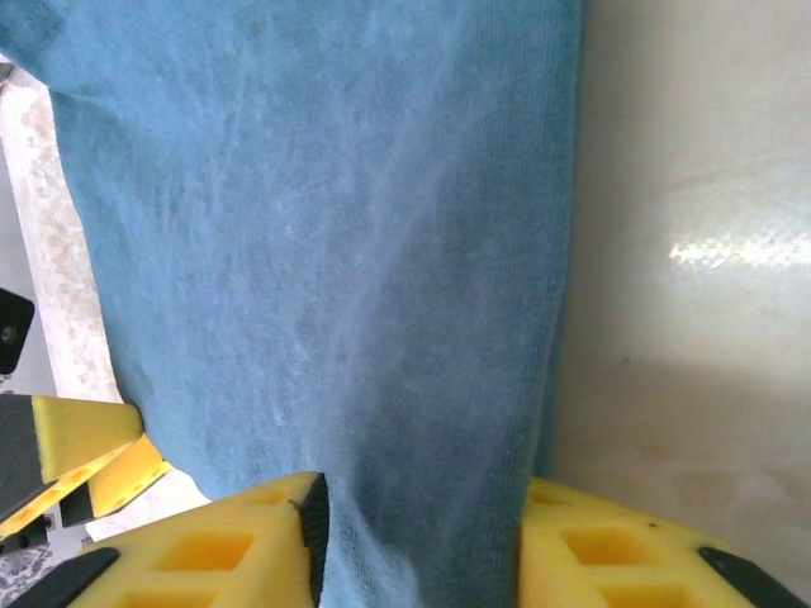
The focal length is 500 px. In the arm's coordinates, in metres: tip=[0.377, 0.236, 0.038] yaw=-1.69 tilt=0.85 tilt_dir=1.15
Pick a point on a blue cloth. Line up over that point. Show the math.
Blue cloth: at (322, 189)
Going straight down, the gripper lands at: (409, 497)
Offset right in the image ≈ -0.034 m
Offset up in the image ≈ 0.057 m
Image right, in the arm's axes = (cos(yaw), sin(yaw)) = (cos(-1.69), sin(-1.69)) = (-0.119, -0.993)
Image up, in the arm's axes = (-sin(yaw), cos(yaw)) = (0.993, -0.119)
Move = offset right × image right + offset up × image up = -0.034 × (-0.119, -0.993) + 0.057 × (0.993, -0.119) = (0.061, 0.027) m
New position = tip + move = (0.377, 0.236) + (0.061, 0.027) = (0.438, 0.263) m
Length of the move = √(0.061² + 0.027²) = 0.067 m
Lined up already (within 0.02 m)? 0.067 ≥ 0.02, so no
